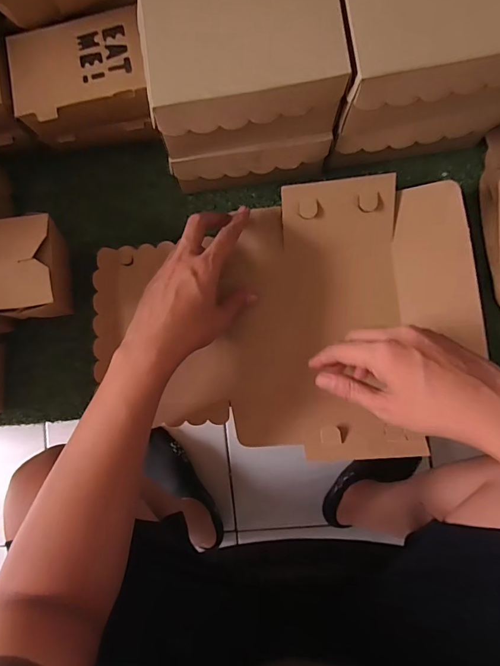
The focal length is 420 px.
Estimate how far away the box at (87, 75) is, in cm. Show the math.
Edges: (11, 89), (144, 71)
Actual span ≈ 14.3 cm
Apparent span = √((144 − 11)² + (89 − 71)²) = 134 px
Distance = focal length × actual span / apparent span = 420 × 14.3 / 134 = 44.8 cm
